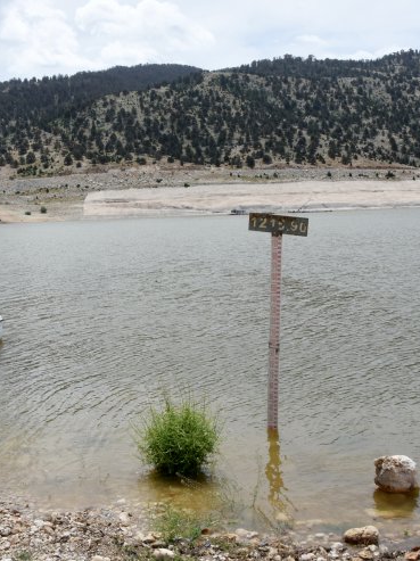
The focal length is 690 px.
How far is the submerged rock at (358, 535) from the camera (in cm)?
624.2
